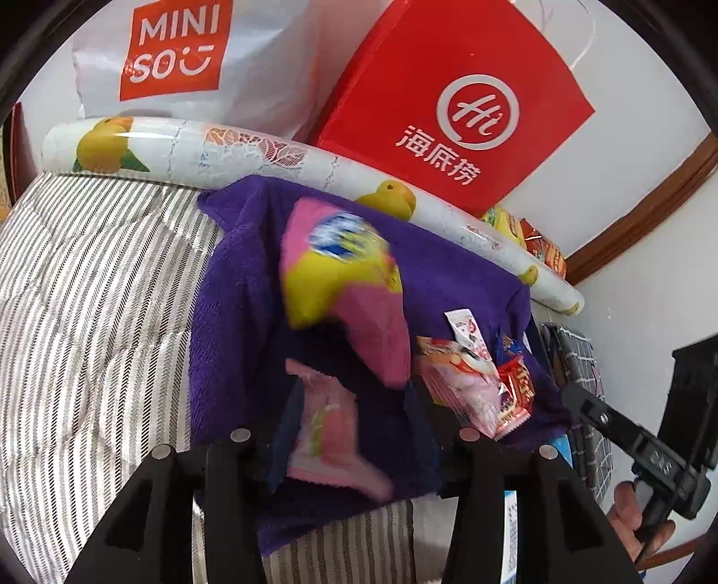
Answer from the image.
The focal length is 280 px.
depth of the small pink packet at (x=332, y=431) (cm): 12
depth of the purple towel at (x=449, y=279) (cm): 27
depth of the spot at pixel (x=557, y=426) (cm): 22
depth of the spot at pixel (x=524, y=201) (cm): 41
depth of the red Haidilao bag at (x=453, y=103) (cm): 18
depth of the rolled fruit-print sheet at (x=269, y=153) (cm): 17
